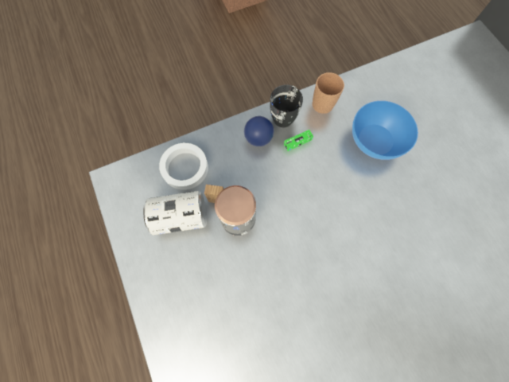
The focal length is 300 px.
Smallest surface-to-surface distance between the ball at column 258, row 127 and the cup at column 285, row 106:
1.3 cm
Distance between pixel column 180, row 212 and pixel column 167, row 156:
15.6 cm
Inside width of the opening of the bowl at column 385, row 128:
13.4 cm
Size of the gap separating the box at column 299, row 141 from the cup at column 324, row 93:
6.1 cm
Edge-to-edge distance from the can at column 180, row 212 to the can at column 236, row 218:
2.8 cm
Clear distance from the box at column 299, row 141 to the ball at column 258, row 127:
2.8 cm
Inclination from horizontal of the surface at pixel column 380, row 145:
0°
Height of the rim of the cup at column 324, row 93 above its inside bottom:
6.6 cm
